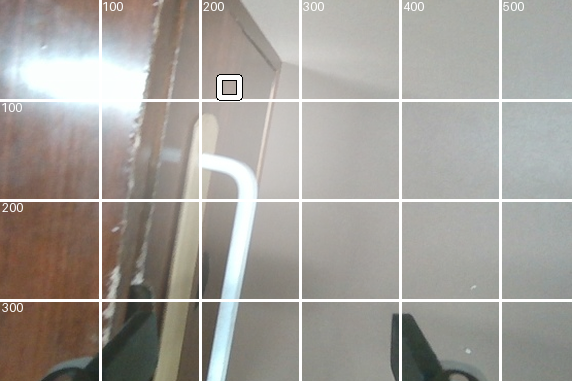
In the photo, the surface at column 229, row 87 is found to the left of the gripper.
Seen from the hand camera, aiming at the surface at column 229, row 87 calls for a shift up.
